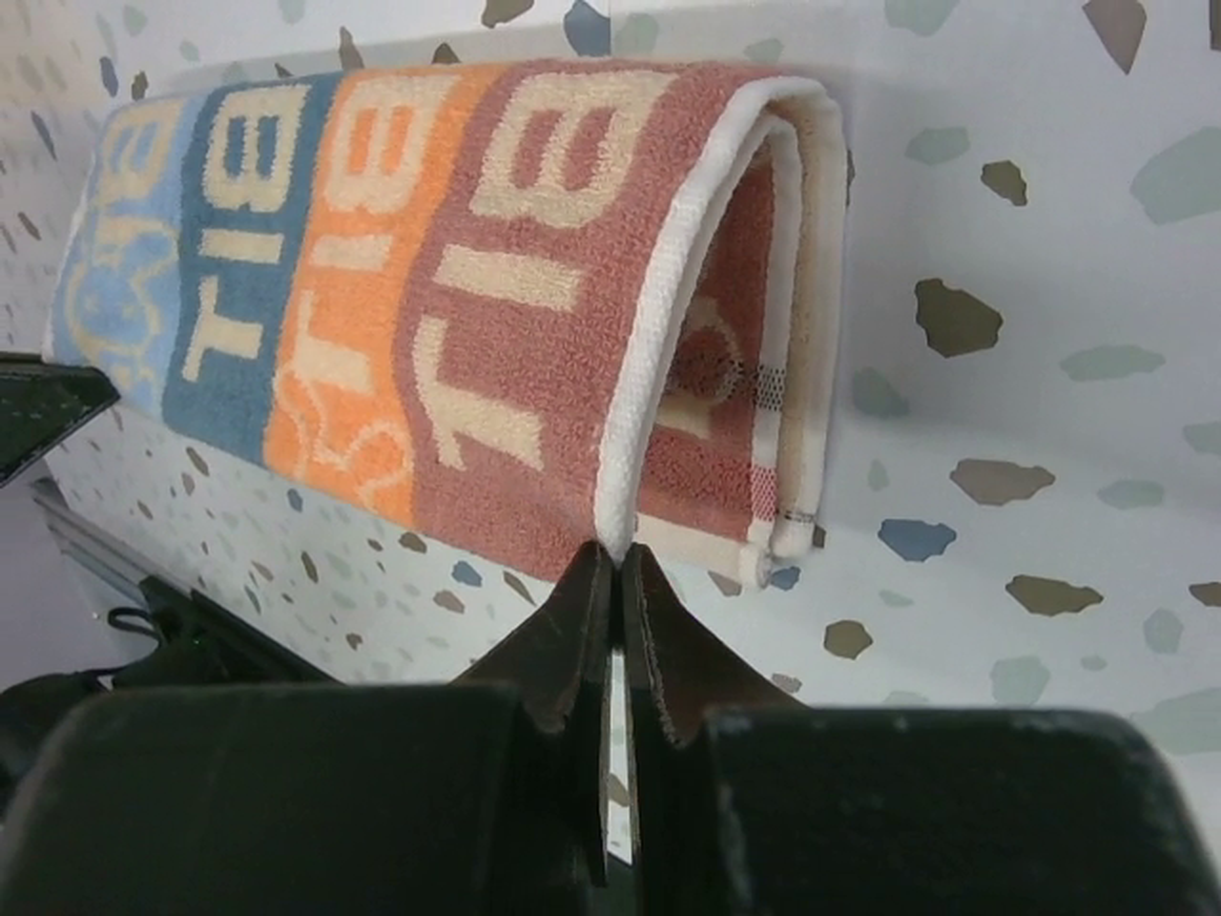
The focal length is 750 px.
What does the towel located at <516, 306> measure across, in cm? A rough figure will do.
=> Around 11 cm
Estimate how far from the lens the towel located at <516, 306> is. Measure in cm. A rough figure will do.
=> Around 15 cm
